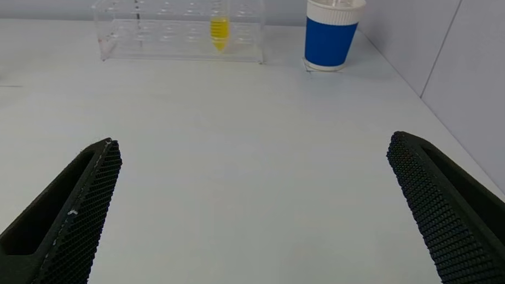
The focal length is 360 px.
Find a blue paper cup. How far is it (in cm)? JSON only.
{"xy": [332, 20], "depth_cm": 45.3}
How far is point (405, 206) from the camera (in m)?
0.298
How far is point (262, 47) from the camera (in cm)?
56.7
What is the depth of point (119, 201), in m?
0.295
